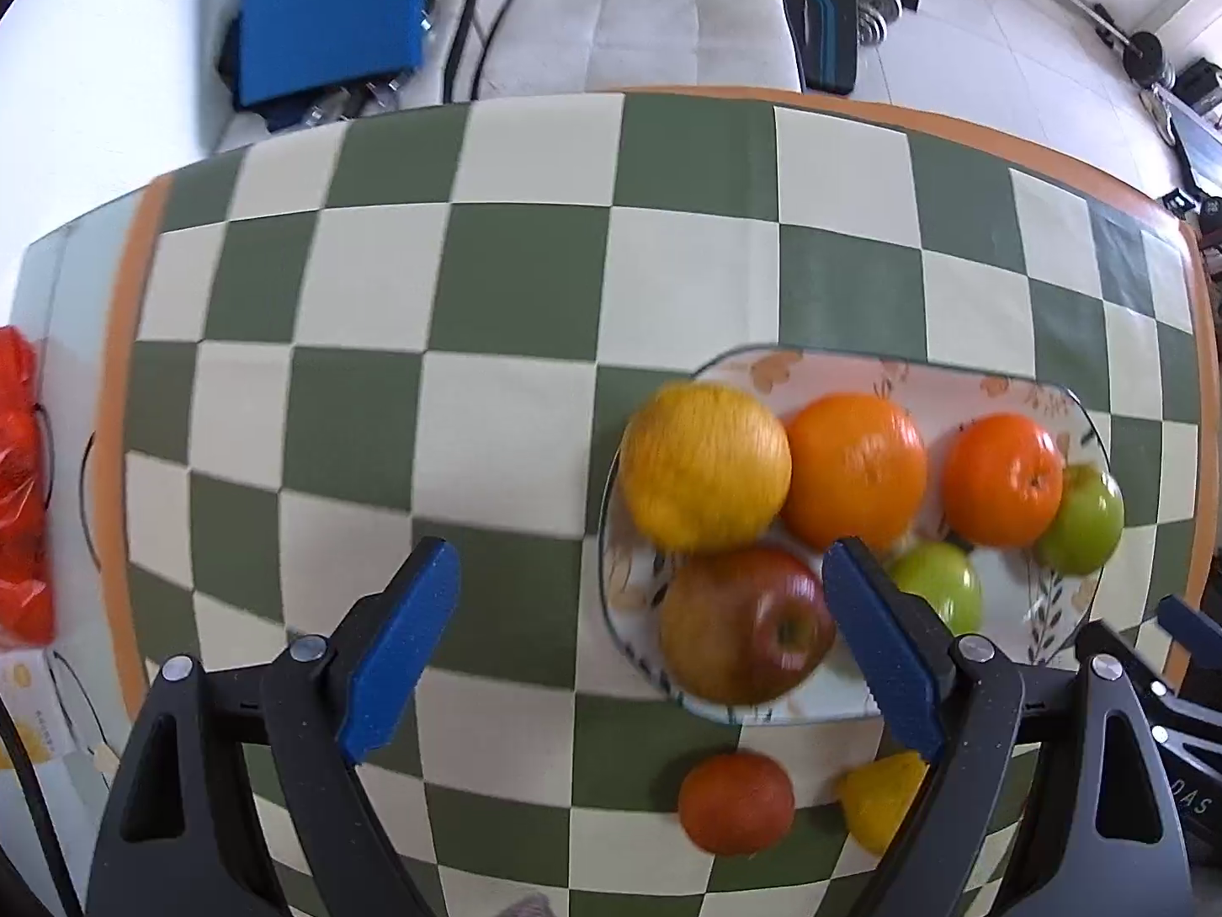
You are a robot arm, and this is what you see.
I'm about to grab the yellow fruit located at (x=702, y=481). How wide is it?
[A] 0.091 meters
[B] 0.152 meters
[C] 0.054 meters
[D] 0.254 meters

C

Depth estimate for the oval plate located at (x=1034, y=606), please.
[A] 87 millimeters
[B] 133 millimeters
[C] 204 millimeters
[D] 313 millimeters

C

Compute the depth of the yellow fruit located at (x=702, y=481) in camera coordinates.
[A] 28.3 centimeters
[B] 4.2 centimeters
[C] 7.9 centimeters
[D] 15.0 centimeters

D

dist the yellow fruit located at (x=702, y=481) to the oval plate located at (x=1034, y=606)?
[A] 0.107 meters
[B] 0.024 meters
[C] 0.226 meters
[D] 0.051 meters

C

